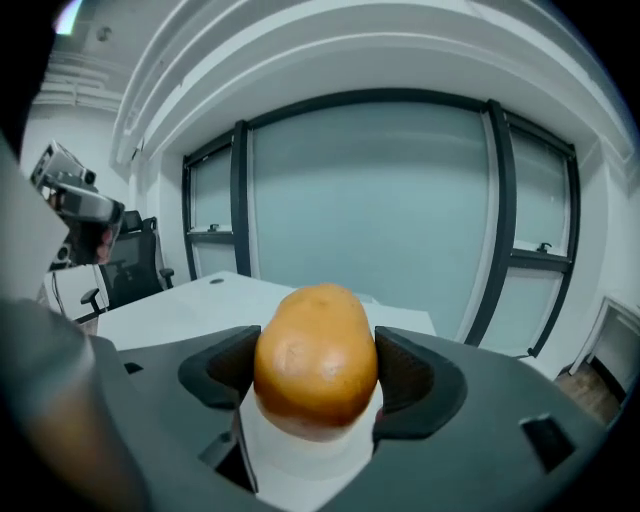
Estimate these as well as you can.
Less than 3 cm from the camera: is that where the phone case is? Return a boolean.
This image doesn't seem to have a phone case in it.
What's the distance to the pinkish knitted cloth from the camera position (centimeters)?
I can't tell, because I don't see any pinkish knitted cloth.
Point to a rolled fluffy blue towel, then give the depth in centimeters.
The camera can't see the rolled fluffy blue towel from here.
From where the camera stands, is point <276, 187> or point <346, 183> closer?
point <346, 183>
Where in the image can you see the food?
<316, 359>
